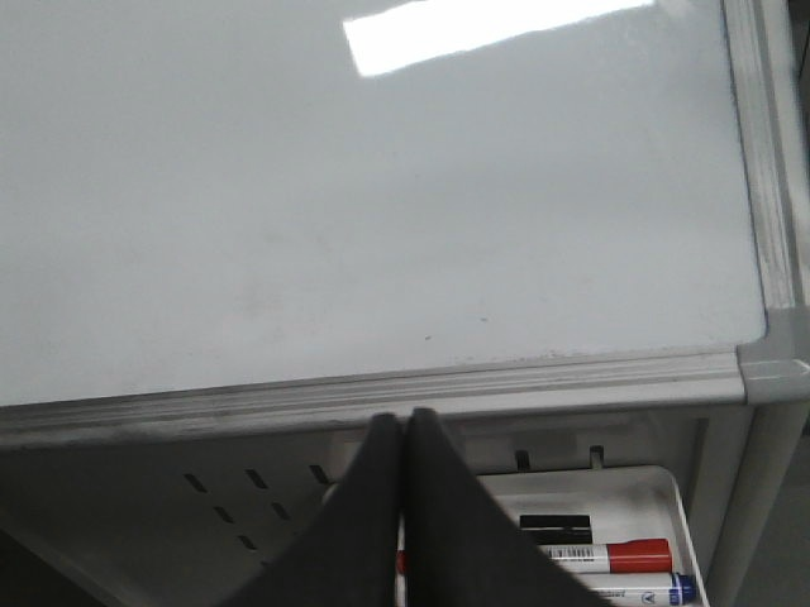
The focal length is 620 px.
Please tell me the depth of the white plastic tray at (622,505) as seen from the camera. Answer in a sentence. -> Judging by eye, the white plastic tray at (622,505) is 0.347 metres from the camera.
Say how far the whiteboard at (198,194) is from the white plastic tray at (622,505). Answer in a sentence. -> Going straight from the whiteboard at (198,194) to the white plastic tray at (622,505) covers 0.275 metres.
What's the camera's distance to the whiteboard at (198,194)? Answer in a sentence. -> The whiteboard at (198,194) is at a depth of 0.253 metres.
